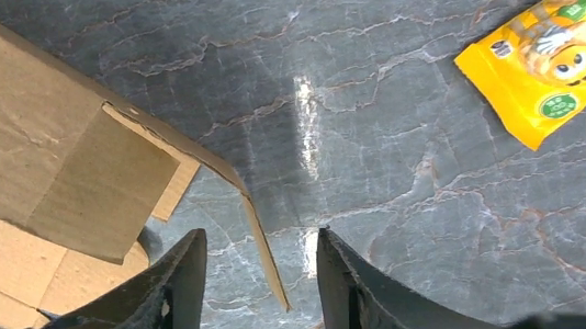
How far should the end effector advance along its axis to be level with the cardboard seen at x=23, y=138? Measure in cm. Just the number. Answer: 1.8
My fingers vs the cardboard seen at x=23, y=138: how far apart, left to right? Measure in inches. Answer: left: 2.9
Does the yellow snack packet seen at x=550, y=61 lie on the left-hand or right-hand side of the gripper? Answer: right
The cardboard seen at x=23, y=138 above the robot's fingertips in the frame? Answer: yes
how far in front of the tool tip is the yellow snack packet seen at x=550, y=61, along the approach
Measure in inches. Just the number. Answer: 3.8
